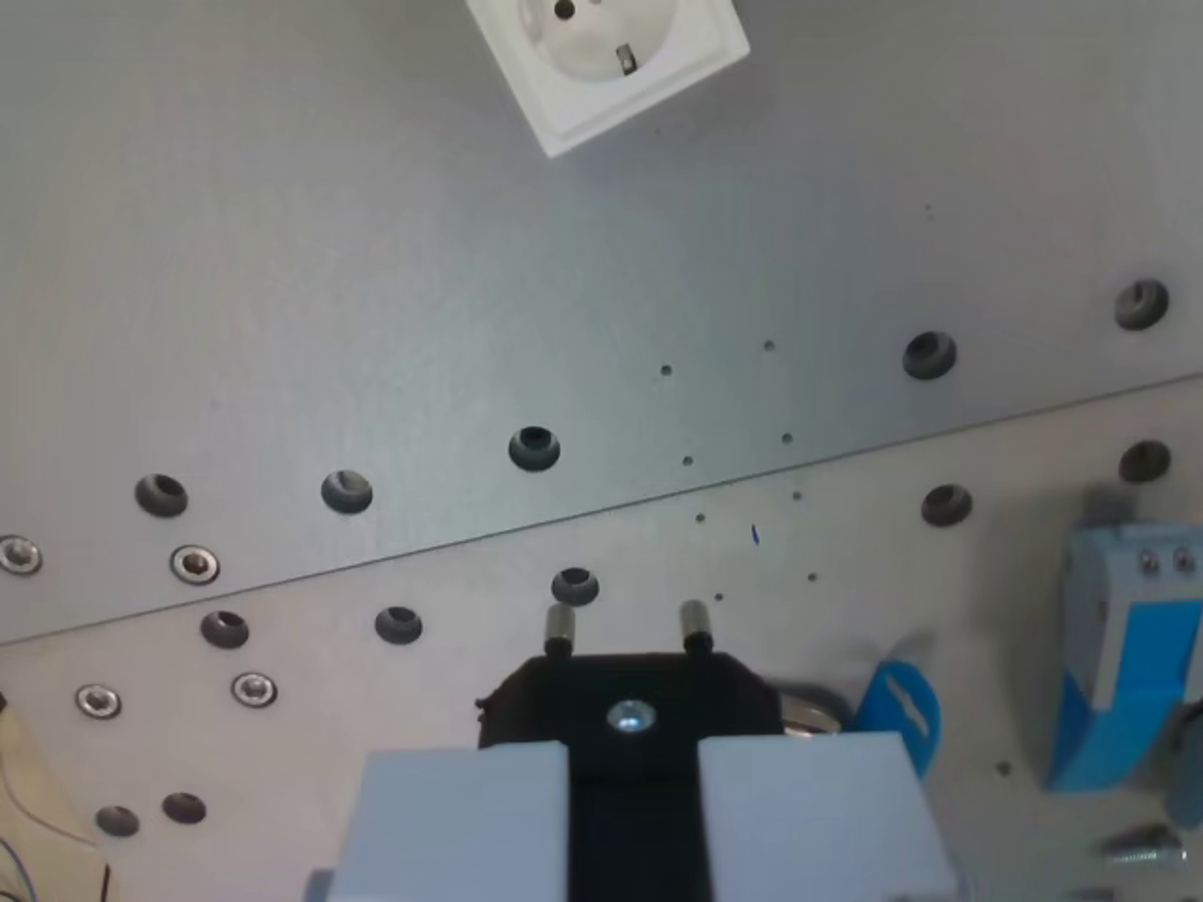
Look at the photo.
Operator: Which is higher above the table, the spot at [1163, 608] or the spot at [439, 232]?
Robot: the spot at [1163, 608]
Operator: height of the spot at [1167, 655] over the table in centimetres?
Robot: roughly 4.1 cm
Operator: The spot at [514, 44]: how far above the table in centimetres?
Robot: roughly 5.1 cm
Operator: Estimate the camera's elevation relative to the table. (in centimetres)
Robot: roughly 36.6 cm
